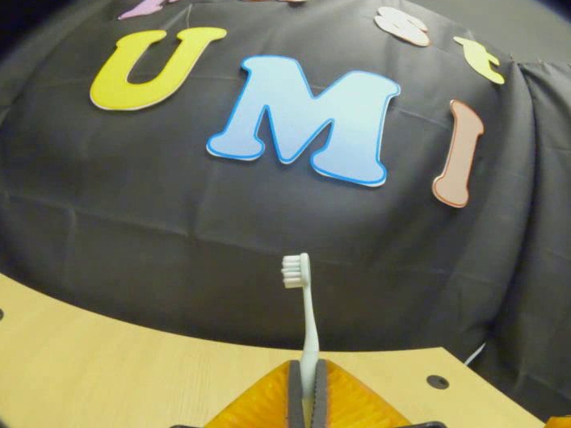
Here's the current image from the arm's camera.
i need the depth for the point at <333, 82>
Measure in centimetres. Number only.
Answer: 57
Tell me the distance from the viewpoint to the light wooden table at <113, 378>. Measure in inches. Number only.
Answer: 9
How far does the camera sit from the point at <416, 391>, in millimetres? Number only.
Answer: 303
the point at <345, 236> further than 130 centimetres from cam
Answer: No.
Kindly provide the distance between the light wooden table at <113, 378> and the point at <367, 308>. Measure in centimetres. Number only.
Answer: 59
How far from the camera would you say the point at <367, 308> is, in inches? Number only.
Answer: 23
